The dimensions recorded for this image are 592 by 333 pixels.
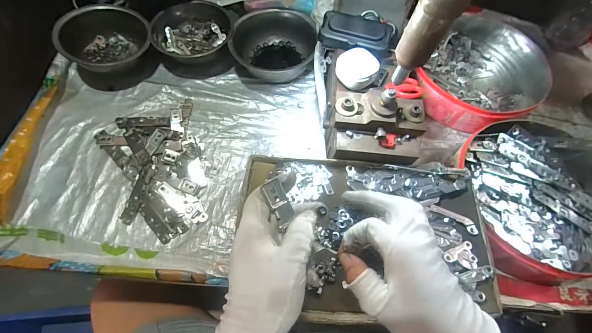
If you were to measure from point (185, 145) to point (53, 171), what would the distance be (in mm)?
202

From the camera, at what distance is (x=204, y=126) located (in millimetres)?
485

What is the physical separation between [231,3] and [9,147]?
437 mm

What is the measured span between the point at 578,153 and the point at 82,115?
2.735ft

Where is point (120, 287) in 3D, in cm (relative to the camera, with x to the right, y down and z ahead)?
(-32.5, 22.5, 52.0)

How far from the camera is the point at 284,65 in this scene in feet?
1.854

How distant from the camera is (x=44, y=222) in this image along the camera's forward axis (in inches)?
15.75

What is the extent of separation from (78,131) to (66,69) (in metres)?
0.135

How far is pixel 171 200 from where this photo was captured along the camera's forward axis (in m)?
0.420

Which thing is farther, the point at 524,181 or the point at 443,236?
the point at 524,181

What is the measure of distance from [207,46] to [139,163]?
25.5cm

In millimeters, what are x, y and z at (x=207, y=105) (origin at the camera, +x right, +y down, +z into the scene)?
(-158, -109, 504)

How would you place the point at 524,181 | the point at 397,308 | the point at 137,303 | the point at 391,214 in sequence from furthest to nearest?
the point at 137,303 → the point at 524,181 → the point at 391,214 → the point at 397,308

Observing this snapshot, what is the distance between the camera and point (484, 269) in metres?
0.335

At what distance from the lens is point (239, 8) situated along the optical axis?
544 mm

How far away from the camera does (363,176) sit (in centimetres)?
38.6

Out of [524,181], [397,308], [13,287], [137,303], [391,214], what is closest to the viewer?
[397,308]

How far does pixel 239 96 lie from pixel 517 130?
47.9cm

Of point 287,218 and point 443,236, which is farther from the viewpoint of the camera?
point 443,236

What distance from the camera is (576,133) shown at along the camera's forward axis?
51.7 centimetres

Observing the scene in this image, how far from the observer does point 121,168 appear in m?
0.441

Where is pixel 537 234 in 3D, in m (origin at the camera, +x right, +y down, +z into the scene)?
(0.372, 0.105, 0.433)

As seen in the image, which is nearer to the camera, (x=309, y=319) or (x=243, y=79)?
(x=309, y=319)
